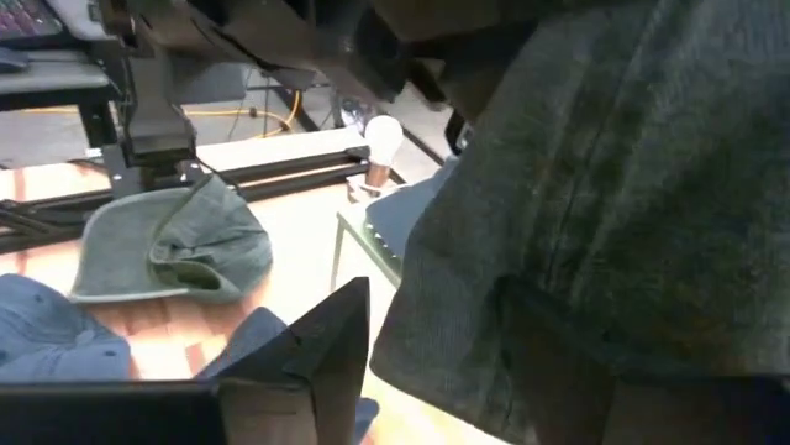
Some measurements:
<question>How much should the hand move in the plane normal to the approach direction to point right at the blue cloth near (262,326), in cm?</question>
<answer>16.3 left / 20.0 down</answer>
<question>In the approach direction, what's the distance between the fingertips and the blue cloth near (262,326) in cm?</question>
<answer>26.8</answer>
